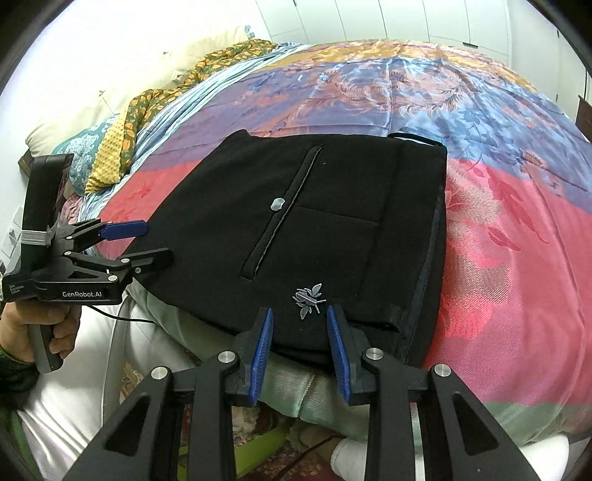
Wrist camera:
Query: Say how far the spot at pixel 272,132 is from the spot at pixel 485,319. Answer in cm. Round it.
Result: About 40 centimetres apart.
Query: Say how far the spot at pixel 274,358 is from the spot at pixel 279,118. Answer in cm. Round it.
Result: About 41 centimetres apart.
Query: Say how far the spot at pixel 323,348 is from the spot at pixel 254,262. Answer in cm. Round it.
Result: About 7 centimetres apart.
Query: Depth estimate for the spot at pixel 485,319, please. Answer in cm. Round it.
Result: Depth: 12 centimetres.
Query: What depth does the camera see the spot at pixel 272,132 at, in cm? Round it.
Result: Roughly 36 centimetres.
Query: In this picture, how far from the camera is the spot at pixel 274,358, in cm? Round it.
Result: Estimated at 15 centimetres.
